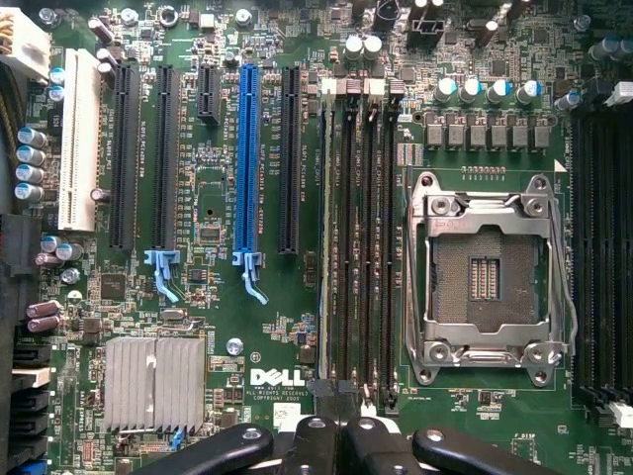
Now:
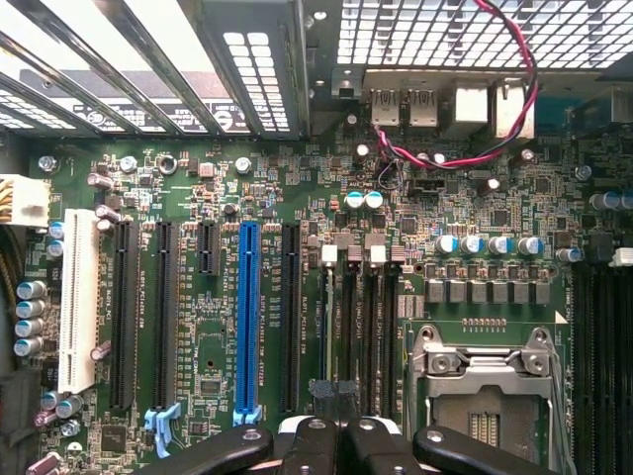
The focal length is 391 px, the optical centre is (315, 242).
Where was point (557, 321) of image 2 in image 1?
[556, 169]
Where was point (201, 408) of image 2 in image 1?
[200, 256]
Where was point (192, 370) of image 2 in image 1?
[191, 218]
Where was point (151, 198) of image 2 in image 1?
[152, 50]
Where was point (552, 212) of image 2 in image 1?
[550, 62]
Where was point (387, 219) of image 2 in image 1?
[386, 69]
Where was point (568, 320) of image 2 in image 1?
[567, 168]
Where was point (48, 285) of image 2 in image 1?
[49, 135]
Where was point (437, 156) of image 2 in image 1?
[436, 2]
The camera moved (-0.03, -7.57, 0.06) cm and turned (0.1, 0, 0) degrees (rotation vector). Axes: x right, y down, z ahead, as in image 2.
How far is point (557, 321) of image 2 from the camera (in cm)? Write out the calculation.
In image 1: (556, 169)
Lens distortion: small
Without the rotation = (556, 169) rotated by (-0.1, 0, 0) degrees = (556, 170)
Parallax in y = 170 - 321 = -151 px
Pixels from centre = 170 - 242 = -72 px
Depth = (focal length * move down - pixels from centre * move ahead) / parallax = (391 * (-7.57) - (-72) * 0.06) / (-151) = (-2959.87 - (-4.32)) / (-151) = -2955.55 / (-151) = 19.6 cm
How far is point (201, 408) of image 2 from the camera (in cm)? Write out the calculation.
In image 1: (200, 256)
Lens distortion: small
Without the rotation = (200, 256) rotated by (-0.1, 0, 0) degrees = (200, 257)
Parallax in y = 257 - 408 = -151 px
Pixels from centre = 257 - 242 = 15 px
Depth = (focal length * move down - pixels from centre * move ahead) / parallax = (391 * (-7.57) - 15 * 0.06) / (-151) = (-2959.87 - 0.9) / (-151) = -2960.77 / (-151) = 19.6 cm
